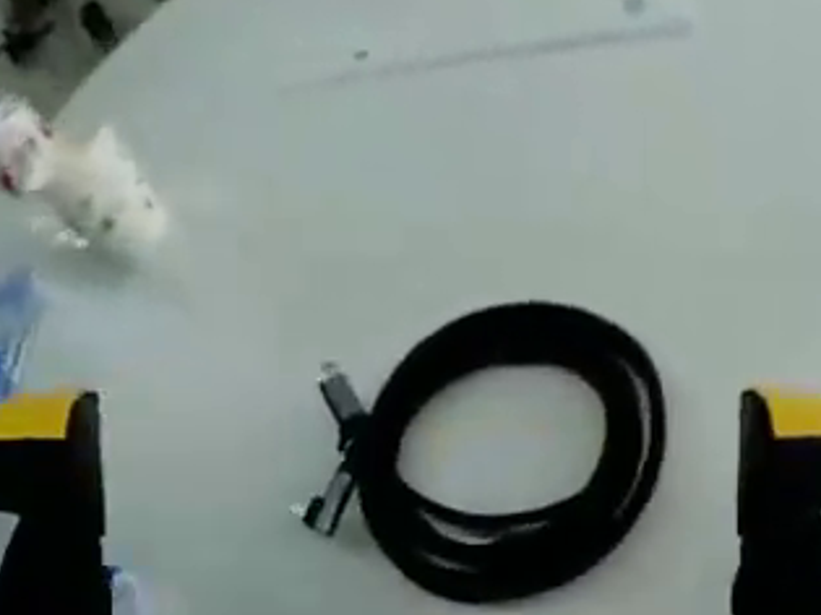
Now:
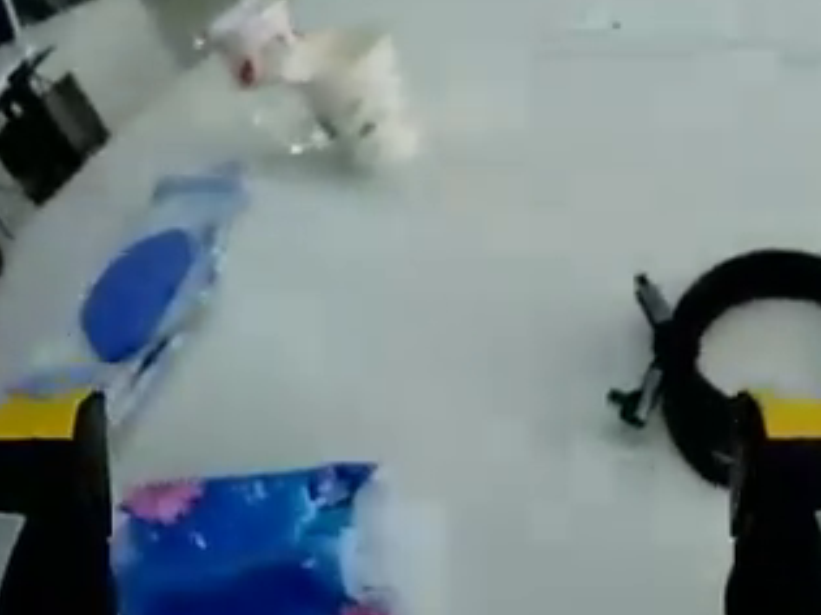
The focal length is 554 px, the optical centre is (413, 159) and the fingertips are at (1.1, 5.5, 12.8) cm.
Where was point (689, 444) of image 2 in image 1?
[392, 550]
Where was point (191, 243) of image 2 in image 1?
out of view
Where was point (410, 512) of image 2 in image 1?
[160, 611]
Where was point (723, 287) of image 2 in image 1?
[436, 363]
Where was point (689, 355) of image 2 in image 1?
[390, 450]
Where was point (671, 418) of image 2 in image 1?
[372, 520]
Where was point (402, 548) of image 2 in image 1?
out of view
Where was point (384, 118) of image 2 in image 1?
[122, 210]
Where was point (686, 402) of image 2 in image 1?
[378, 507]
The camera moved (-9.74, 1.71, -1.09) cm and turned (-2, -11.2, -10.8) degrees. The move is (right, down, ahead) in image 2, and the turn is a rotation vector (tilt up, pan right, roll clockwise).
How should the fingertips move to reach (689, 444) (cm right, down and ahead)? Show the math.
Same point in image 1: (392, 550)
Lens distortion: too large to triangulate
Depth ~ 15.8 cm
Right of the camera ~ 9.7 cm
Down from the camera ~ 10.0 cm
Offset = (right, down, depth) - fingertips = (9.7, 10.0, 15.8) - (1.1, 5.5, 12.8) = (8.6, 4.5, 3.0) cm
Between the fingers? no
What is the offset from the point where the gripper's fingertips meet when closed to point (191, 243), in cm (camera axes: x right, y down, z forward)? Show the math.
Same point in image 1: out of view, so can't triangulate
Depth ~ 34.2 cm
Right of the camera ~ -14.7 cm
Down from the camera ~ 5.6 cm
Offset = (right, down, depth) - fingertips = (-14.7, 5.6, 34.2) - (1.1, 5.5, 12.8) = (-15.8, 0.1, 21.4) cm
Between the fingers? no
